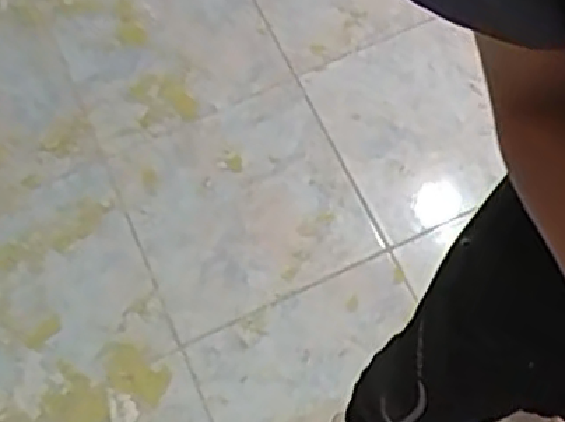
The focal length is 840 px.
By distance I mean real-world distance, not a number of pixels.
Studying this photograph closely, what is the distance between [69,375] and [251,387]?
0.300m

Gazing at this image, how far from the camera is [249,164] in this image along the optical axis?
5.046 feet

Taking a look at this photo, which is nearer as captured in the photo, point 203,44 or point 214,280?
point 214,280

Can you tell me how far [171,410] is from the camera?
1387mm

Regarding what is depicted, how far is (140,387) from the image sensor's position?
1.394m

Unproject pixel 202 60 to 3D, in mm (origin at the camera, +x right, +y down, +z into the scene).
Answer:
(-154, -289, 1627)

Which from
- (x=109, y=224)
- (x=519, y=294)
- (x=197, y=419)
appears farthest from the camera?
(x=109, y=224)

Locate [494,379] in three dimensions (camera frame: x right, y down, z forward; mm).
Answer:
(199, 159, 787)

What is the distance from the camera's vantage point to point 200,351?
1423 millimetres

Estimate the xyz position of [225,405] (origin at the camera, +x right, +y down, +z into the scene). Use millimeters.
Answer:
(-91, 316, 1379)

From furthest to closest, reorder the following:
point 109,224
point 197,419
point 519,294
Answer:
point 109,224 → point 197,419 → point 519,294

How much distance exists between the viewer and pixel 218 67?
1.622 m

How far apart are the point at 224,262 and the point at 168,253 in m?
0.101

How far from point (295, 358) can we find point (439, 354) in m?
0.668

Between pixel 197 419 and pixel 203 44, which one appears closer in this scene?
pixel 197 419

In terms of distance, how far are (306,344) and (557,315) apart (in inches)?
26.20

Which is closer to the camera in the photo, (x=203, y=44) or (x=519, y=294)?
(x=519, y=294)

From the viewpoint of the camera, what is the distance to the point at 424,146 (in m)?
1.520

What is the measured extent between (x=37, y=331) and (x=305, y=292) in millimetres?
464

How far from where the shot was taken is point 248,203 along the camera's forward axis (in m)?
1.507

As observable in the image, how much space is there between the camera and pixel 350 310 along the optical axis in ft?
4.696

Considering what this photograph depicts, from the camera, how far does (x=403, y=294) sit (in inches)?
56.15

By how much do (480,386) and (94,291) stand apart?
2.869ft
